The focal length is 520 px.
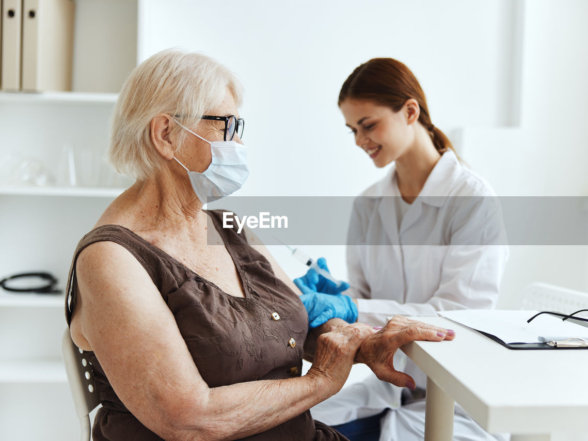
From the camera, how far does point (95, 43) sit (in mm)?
2245

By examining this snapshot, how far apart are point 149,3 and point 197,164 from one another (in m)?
1.42

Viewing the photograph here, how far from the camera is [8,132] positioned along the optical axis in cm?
222

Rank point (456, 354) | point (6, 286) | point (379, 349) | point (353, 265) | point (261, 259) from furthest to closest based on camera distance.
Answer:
point (6, 286)
point (353, 265)
point (261, 259)
point (379, 349)
point (456, 354)

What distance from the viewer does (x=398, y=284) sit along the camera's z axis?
1.65 meters

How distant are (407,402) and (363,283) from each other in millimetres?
498

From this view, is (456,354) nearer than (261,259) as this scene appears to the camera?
Yes

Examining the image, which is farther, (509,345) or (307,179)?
(307,179)

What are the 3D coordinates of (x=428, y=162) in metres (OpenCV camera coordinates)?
(0.43, -0.19, 1.66)

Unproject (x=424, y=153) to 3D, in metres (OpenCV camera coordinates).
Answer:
(0.42, -0.22, 1.66)

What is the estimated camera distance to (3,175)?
7.06ft

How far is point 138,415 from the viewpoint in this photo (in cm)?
86

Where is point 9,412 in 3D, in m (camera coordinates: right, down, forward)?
(-1.22, 0.82, 2.26)

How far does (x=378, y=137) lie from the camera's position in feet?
5.32

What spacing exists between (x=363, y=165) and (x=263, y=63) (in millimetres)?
634

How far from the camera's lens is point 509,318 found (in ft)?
3.38

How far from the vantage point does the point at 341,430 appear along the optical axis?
1.31 m

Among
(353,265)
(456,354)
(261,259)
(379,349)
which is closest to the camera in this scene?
(456,354)

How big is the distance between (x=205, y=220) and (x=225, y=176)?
4.8 inches

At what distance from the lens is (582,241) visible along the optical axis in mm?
2343

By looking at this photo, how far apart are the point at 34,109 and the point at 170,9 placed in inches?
28.3

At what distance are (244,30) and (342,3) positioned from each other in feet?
1.49
